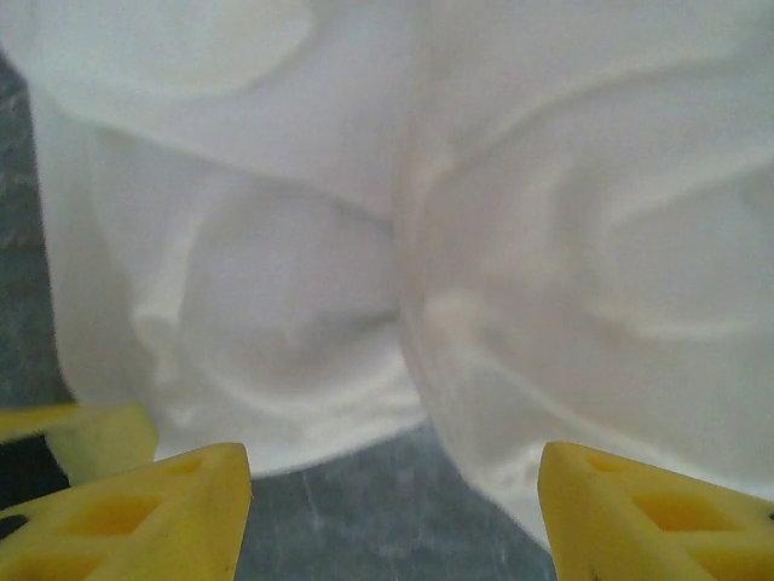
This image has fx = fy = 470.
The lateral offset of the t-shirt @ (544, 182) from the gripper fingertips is 0.038 m to the right.
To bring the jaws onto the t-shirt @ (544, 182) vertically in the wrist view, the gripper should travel 0.044 m up.
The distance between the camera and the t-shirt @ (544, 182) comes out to 0.118 m.
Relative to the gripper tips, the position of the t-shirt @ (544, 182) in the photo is higher.
